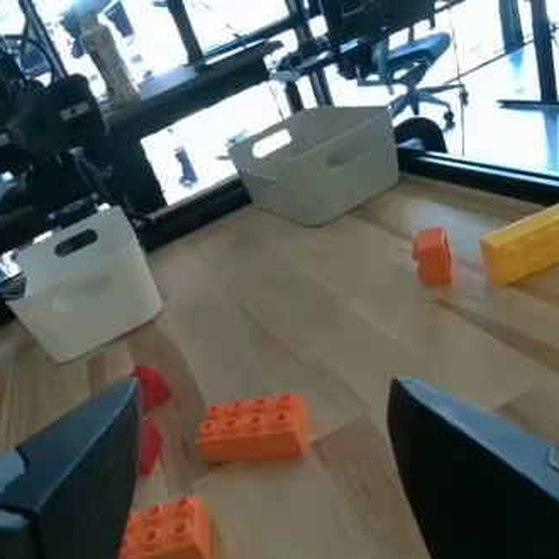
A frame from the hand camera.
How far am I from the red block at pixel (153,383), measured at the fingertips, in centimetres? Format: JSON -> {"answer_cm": 31.9}
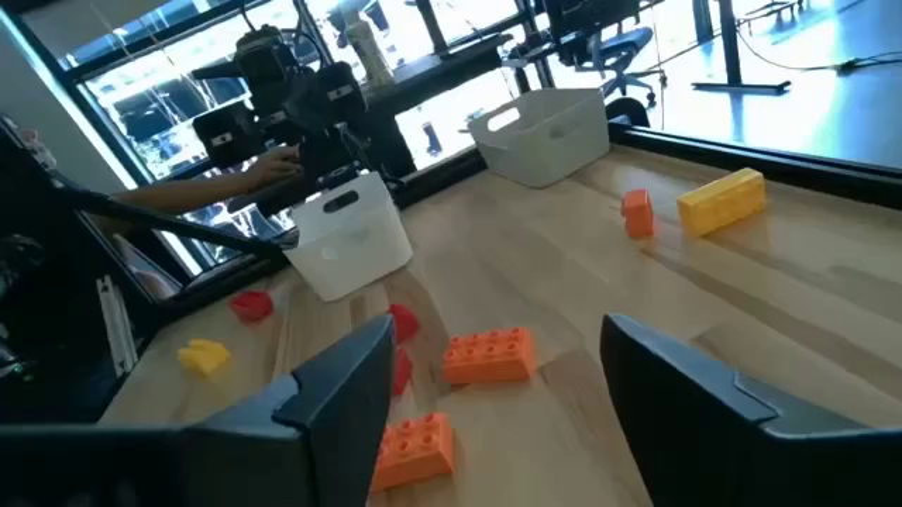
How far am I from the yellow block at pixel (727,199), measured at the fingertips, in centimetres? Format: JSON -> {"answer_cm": 33.6}
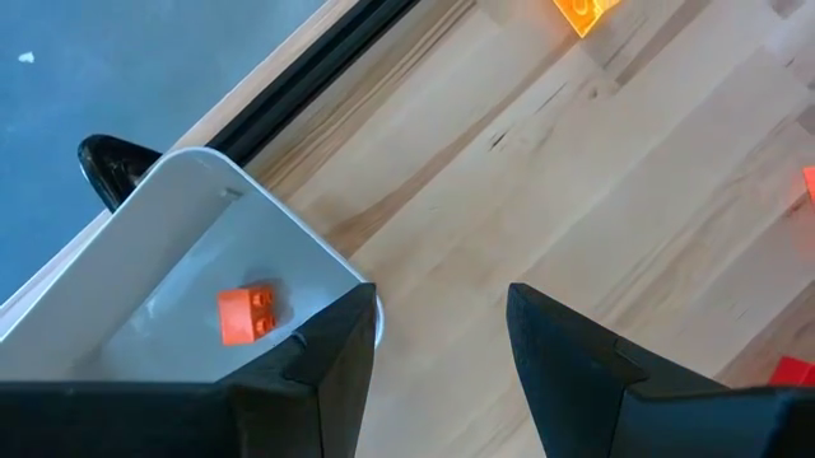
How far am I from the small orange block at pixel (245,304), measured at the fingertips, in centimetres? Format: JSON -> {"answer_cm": 17.5}
